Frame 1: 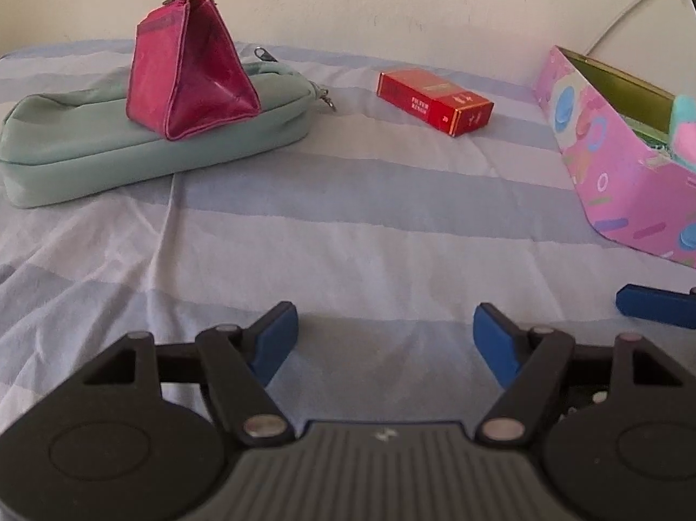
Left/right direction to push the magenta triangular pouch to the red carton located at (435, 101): right.
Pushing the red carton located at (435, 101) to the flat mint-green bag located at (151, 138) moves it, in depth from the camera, closer
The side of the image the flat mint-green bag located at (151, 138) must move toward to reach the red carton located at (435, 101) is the right.
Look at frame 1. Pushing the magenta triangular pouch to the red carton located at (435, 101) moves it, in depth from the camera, farther
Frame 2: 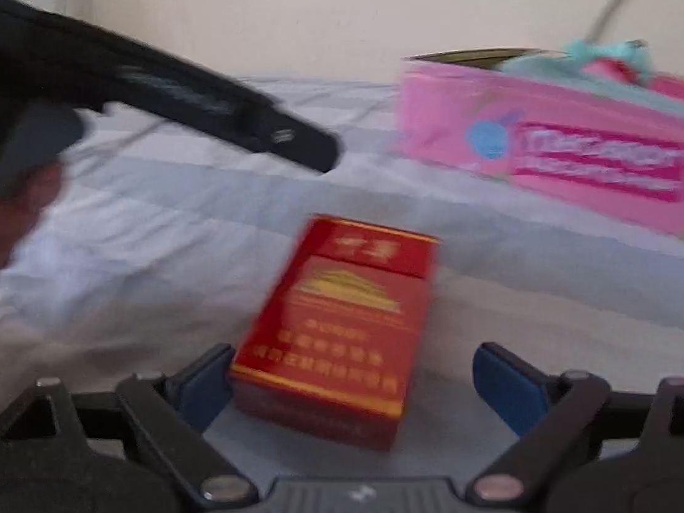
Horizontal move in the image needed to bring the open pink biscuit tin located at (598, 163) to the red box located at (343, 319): left.
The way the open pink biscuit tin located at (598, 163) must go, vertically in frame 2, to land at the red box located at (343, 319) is down.
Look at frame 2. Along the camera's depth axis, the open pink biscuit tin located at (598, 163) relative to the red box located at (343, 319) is farther.
